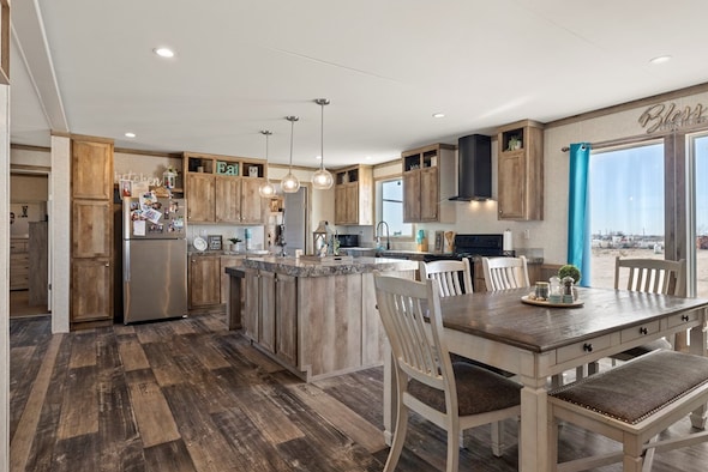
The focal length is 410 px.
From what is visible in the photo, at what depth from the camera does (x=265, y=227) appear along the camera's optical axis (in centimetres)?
729

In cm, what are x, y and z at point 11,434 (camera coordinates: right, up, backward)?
(-201, -117, -247)

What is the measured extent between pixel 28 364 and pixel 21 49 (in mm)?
2709

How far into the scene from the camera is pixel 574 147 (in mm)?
4322

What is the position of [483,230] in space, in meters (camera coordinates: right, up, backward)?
(1.74, 0.07, -5.50)

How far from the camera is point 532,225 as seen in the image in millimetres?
4876

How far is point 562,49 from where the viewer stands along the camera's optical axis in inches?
111

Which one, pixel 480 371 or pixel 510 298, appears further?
pixel 510 298

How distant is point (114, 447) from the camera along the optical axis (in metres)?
2.33

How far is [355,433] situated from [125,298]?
4.16 metres

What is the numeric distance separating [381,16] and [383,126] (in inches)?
98.1

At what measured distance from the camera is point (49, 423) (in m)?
2.62

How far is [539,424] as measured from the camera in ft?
4.95

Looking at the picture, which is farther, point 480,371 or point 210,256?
point 210,256

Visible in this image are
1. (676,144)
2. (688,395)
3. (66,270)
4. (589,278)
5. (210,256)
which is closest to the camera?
(688,395)

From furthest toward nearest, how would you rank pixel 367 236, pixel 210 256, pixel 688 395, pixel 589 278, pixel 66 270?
pixel 367 236, pixel 210 256, pixel 66 270, pixel 589 278, pixel 688 395

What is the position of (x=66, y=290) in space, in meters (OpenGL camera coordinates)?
(-3.51, -0.67, -5.12)

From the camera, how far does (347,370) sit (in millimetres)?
3467

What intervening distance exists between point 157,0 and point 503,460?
122 inches

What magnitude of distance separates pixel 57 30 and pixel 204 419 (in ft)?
8.62

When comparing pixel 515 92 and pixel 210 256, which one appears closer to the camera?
pixel 515 92

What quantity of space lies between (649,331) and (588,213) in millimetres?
2651

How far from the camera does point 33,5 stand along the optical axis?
2255mm
